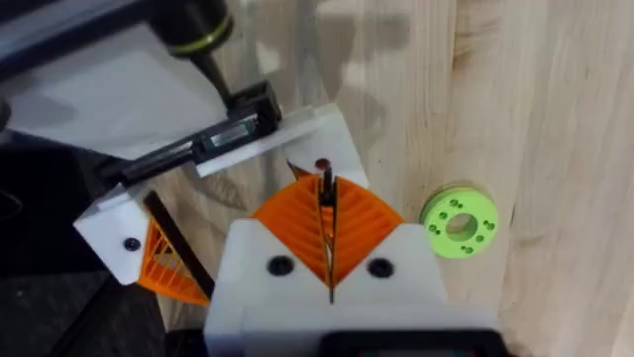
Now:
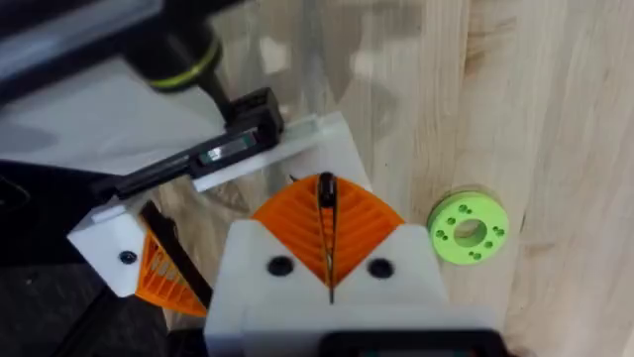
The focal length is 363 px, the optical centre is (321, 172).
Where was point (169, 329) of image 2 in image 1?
[167, 329]
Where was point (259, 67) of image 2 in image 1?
[255, 67]
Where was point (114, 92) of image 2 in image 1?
[132, 67]
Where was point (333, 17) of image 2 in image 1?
[326, 19]
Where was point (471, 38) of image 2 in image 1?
[457, 38]
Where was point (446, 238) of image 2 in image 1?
[438, 232]
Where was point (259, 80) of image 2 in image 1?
[256, 78]
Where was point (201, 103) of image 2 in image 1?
[206, 88]
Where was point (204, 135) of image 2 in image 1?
[207, 122]
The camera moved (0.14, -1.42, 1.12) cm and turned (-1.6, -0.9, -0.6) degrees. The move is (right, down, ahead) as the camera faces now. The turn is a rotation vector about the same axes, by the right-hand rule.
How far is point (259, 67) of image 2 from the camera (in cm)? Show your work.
Same point in image 1: (255, 67)
Lens distortion: small
Corrected for the turn = (255, 67) rotated by (1.6, 0.9, 0.6) degrees = (261, 56)
Disparity in y = 56 − 67 = -11 px
Pixels from centre = 56 − 172 = -116 px
Depth = (focal length × move down − pixels from centre × move ahead) / disparity = (363 × (-1.42) − (-116) × 1.12) / (-11) = (-515.46 − (-129.92)) / (-11) = -385.54 / (-11) = 35.0 cm
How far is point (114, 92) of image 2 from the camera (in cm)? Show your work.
Same point in image 1: (132, 67)
Lens distortion: small
Corrected for the turn = (132, 67) rotated by (1.6, 0.9, 0.6) degrees = (139, 55)
Disparity in y = 55 − 92 = -37 px
Pixels from centre = 55 − 172 = -117 px
Depth = (focal length × move down − pixels from centre × move ahead) / disparity = (363 × (-1.42) − (-117) × 1.12) / (-37) = (-515.46 − (-131.04)) / (-37) = -384.42 / (-37) = 10.4 cm
